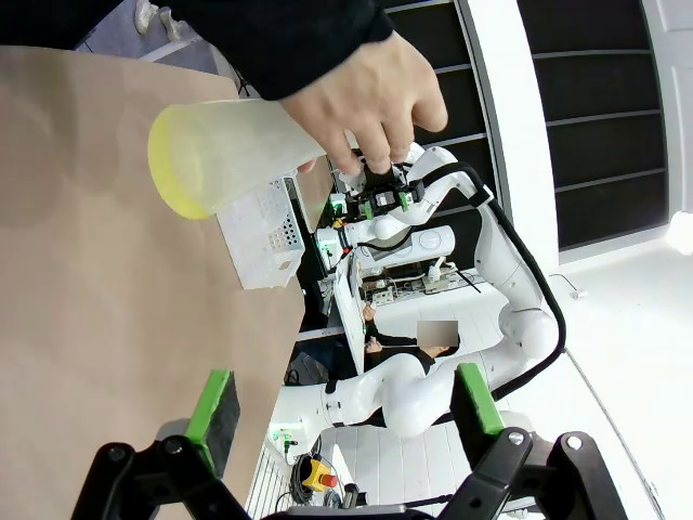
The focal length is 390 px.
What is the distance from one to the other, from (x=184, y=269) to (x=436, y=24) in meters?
4.185

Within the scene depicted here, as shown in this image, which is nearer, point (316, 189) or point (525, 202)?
point (316, 189)

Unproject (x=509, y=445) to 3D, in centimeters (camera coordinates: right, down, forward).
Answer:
(4.6, 5.0, 9.5)

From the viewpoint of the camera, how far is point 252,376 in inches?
23.60

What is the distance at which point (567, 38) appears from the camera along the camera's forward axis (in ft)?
11.190

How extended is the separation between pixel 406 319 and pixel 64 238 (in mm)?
4639

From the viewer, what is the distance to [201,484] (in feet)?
0.259

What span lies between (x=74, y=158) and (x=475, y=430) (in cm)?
38.3

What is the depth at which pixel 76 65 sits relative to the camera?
11.95 inches

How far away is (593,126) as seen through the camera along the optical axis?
385.9 cm

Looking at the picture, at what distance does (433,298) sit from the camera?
497.0 centimetres

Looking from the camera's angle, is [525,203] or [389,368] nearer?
[389,368]

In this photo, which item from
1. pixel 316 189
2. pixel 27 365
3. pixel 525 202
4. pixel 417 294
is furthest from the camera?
pixel 417 294

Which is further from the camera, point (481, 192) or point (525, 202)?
point (525, 202)

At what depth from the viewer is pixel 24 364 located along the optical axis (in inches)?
8.16

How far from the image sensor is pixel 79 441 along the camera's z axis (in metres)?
0.238

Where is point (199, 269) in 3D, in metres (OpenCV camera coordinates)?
(-0.200, 0.003, 0.517)

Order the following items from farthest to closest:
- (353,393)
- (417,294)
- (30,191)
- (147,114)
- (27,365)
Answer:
(417,294) > (353,393) > (147,114) > (30,191) > (27,365)

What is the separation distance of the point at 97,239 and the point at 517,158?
4443 mm

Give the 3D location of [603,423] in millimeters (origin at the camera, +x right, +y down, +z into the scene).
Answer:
(2090, 1256, 2495)

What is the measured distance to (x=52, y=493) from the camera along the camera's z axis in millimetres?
190

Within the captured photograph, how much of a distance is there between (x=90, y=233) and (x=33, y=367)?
14.4 cm

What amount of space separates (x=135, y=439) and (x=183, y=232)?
279mm
